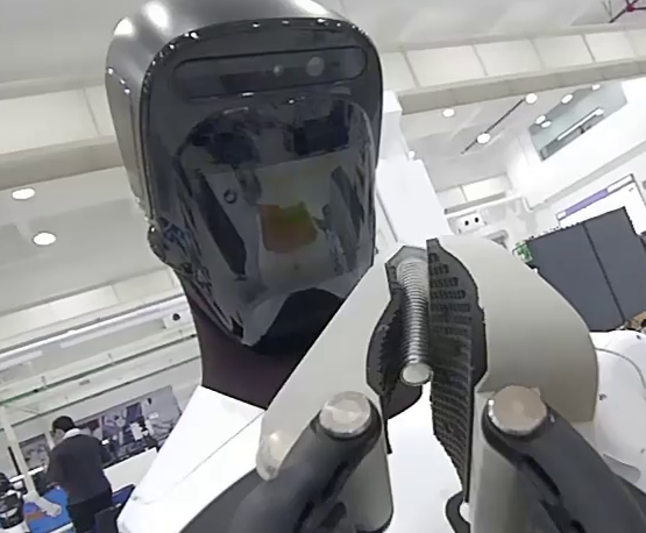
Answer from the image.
far object the point at <161, 38> vs the point at <47, 306> = the point at <47, 306>
far object the point at <348, 512> vs the point at <608, 99> = the point at <608, 99>
far object the point at <285, 502> vs the point at <488, 107> = the point at <488, 107>
distance from the point at <488, 107> to the point at <161, 38> = 6.24 metres
